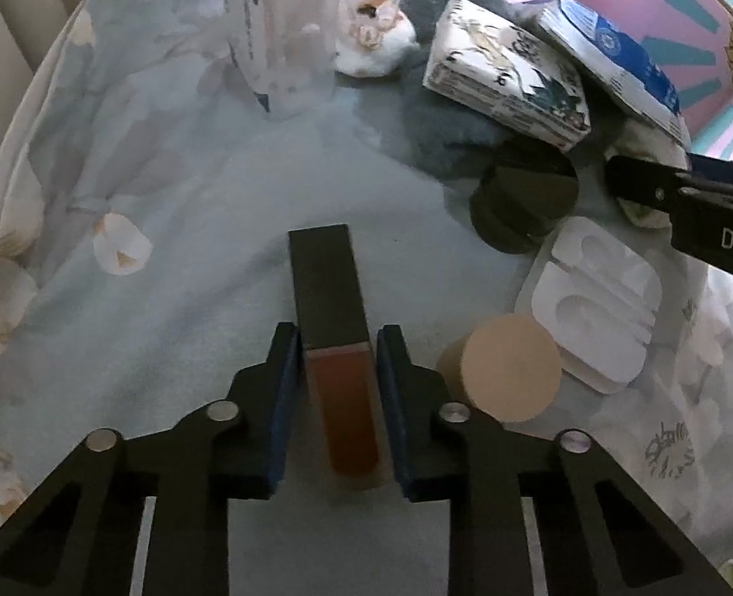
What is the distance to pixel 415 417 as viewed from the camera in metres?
0.085

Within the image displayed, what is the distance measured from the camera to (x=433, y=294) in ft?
0.486

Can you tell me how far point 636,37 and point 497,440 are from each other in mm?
252

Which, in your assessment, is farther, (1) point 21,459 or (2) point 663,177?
(2) point 663,177

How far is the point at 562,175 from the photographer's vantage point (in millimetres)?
139

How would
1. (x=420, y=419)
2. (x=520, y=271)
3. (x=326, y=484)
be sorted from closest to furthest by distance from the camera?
(x=420, y=419)
(x=326, y=484)
(x=520, y=271)

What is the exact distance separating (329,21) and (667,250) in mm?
195

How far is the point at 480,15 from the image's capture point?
131mm

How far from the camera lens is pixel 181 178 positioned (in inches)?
6.11

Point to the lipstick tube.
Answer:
(336,351)

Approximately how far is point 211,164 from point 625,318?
19.0 cm

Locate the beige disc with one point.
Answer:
(509, 368)

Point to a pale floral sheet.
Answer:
[129, 174]

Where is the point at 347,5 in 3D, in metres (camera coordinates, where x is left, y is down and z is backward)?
(0.007, -0.140, -0.158)

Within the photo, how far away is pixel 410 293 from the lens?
5.81 inches

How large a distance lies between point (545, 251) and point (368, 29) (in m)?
0.129

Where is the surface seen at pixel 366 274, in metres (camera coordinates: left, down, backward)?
(0.000, -0.009, -0.148)

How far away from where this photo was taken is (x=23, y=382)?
10.8 centimetres

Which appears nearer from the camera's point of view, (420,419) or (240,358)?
(420,419)

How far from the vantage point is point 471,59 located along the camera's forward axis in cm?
12.3
